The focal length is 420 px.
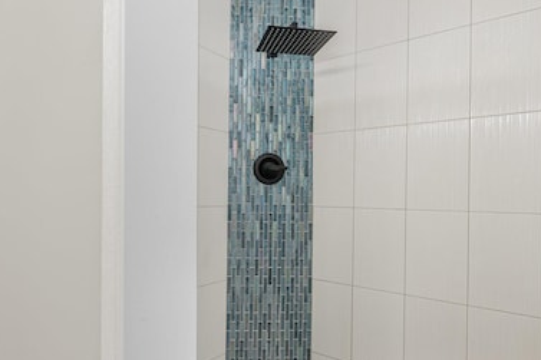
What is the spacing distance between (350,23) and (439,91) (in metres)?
0.53

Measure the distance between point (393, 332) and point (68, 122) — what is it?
62.4 inches

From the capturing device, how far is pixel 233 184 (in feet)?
6.44

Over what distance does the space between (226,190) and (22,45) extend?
3.82 ft

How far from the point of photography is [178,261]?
0.66 meters

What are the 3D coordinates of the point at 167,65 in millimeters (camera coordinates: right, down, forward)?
(-166, -180, 650)

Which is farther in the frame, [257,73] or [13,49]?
[257,73]

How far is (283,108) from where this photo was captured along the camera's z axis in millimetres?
2030

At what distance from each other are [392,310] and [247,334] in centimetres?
67

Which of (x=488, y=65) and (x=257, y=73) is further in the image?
(x=257, y=73)

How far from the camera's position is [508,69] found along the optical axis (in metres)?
1.59

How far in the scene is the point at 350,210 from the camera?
6.38 ft

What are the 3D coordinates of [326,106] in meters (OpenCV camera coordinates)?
(0.26, -0.35, 2.03)

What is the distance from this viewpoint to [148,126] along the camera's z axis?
0.62m

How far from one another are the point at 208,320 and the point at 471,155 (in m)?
1.28

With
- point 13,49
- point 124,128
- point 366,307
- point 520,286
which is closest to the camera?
point 124,128

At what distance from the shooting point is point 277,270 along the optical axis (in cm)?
201

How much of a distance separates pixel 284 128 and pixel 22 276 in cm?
139

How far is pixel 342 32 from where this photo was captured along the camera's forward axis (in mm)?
1992

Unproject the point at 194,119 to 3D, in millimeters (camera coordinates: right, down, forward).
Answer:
(-132, -102, 702)

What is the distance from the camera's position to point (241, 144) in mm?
1978

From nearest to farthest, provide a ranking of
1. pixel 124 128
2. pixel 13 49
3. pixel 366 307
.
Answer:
pixel 124 128 → pixel 13 49 → pixel 366 307

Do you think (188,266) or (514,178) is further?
(514,178)
